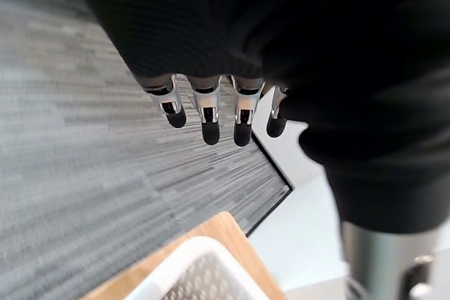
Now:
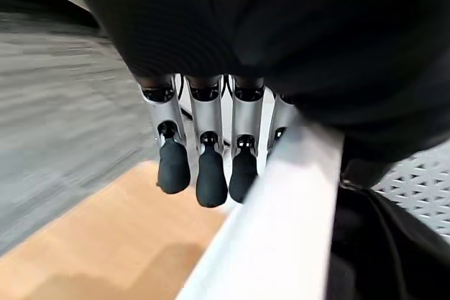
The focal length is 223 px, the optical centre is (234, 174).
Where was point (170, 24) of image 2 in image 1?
on the gripper
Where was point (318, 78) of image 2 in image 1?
on the gripper
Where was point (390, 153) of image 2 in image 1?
on the gripper
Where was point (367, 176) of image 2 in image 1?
on the gripper
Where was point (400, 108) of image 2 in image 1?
on the gripper
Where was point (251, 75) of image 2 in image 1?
on the gripper
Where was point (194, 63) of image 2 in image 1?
on the gripper
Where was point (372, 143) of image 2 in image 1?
on the gripper
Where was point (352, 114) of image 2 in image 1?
on the gripper
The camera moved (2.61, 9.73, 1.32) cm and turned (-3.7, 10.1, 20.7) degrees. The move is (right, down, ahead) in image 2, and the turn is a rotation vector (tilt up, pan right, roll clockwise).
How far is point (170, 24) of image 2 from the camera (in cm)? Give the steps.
Match in image 1: it moves with the camera, so can't triangulate
Estimated depth ≈ 5.0 cm
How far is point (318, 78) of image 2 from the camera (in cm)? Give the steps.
Match in image 1: it moves with the camera, so can't triangulate
Estimated depth ≈ 5.1 cm
